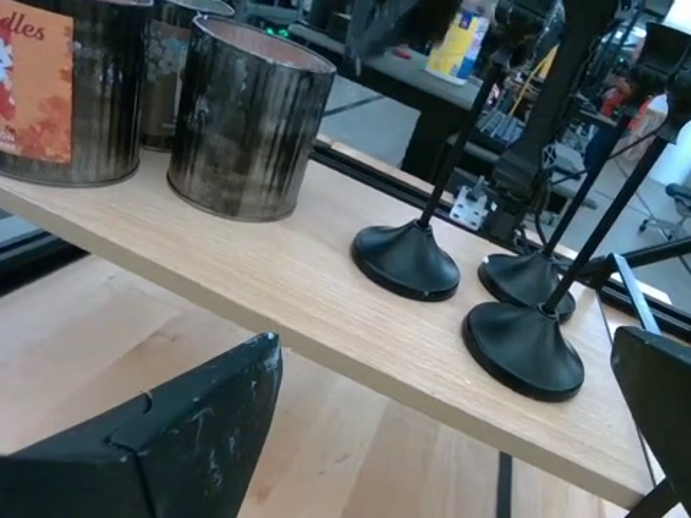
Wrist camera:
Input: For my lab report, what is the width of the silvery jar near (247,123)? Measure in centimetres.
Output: 6.8 centimetres
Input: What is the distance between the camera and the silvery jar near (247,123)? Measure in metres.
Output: 0.230 metres
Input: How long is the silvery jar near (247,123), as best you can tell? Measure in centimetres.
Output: 10.5 centimetres
